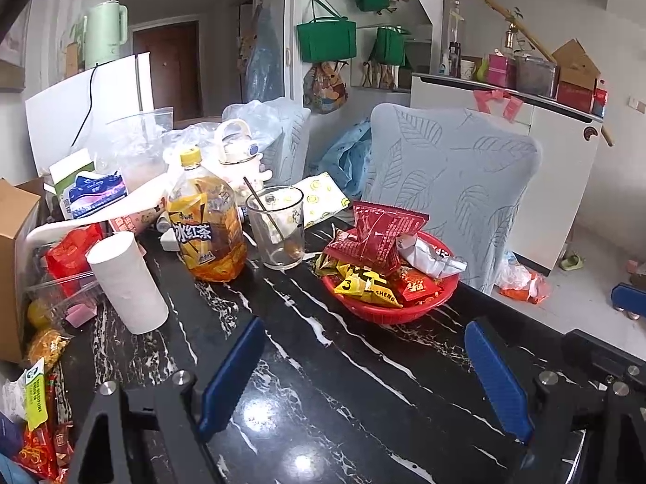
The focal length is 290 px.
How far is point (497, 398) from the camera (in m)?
0.079
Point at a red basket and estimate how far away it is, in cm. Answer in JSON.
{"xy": [423, 309], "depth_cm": 29.8}
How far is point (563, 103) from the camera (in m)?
1.050
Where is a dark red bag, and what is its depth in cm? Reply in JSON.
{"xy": [382, 229], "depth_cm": 32.7}
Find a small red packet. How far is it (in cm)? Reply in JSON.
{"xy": [417, 287], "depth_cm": 31.6}
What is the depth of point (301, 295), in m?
0.390
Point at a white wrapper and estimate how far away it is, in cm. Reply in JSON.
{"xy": [431, 254], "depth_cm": 32.5}
